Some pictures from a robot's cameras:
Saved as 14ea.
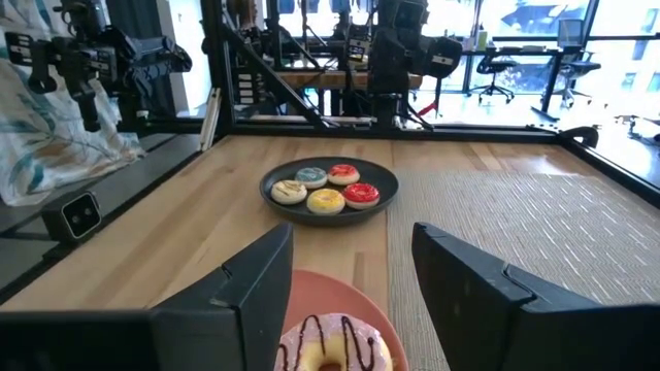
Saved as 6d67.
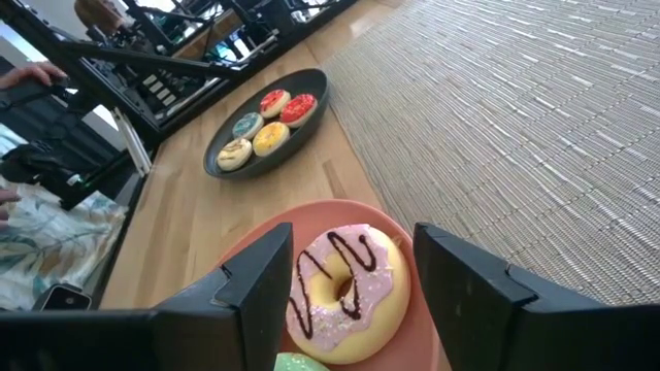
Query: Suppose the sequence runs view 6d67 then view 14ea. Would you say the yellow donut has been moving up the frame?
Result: no
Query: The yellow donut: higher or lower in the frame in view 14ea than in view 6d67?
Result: lower
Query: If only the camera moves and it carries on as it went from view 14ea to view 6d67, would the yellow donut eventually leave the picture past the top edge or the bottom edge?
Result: the top edge
